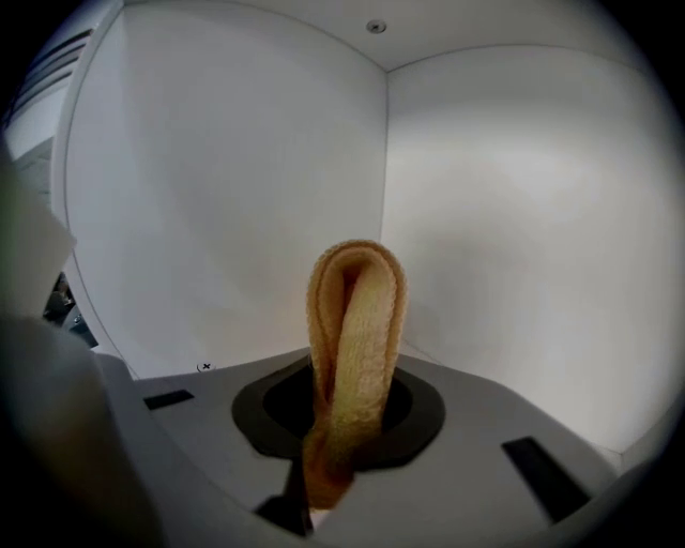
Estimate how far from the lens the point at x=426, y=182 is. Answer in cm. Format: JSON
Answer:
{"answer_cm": 12.2}
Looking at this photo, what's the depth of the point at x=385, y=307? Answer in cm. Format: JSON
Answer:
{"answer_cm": 6.7}
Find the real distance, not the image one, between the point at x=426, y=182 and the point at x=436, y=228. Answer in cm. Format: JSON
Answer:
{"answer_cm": 4.1}
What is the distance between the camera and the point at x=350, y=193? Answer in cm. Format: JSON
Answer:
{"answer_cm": 13.2}
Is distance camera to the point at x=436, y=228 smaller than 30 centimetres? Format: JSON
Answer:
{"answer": true}
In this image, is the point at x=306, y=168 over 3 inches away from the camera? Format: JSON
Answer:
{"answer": true}
